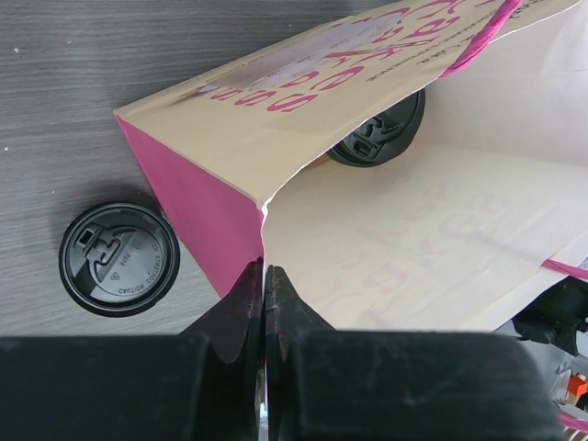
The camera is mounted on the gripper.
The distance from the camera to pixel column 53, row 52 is 11.3 inches.
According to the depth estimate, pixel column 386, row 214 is 12.2 inches from the camera.
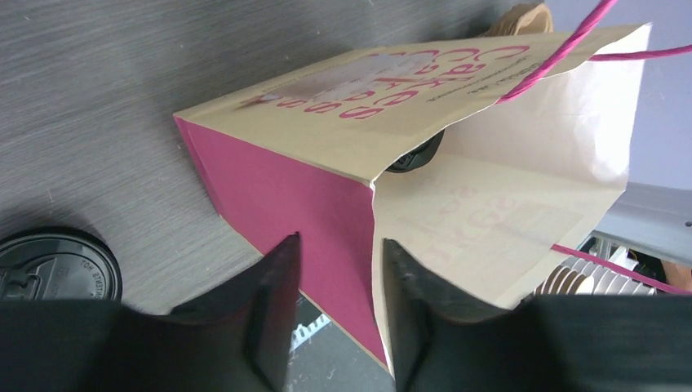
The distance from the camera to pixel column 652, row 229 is 25.2 inches.
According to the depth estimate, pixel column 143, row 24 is 10.8 inches from the camera.
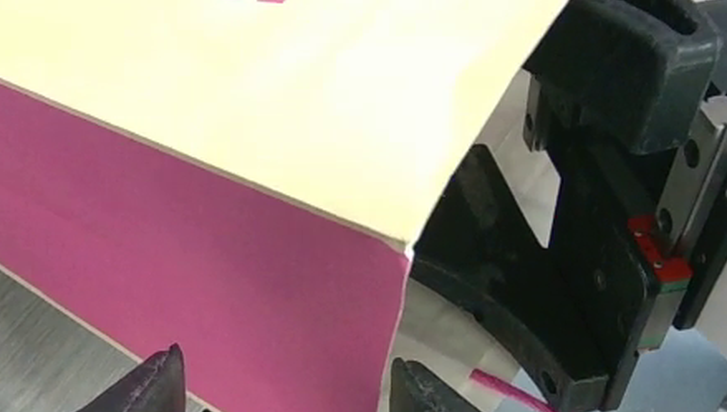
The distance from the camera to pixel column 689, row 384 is 20.7 inches.
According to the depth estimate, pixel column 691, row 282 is 6.8 inches from the camera.
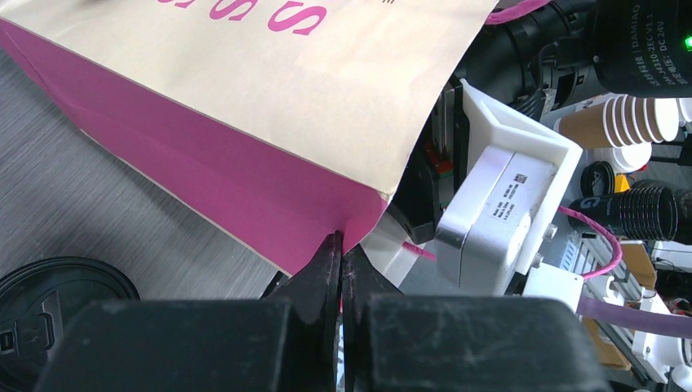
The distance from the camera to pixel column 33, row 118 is 10.4 inches.
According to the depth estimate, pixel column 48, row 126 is 10.6 inches from the camera.
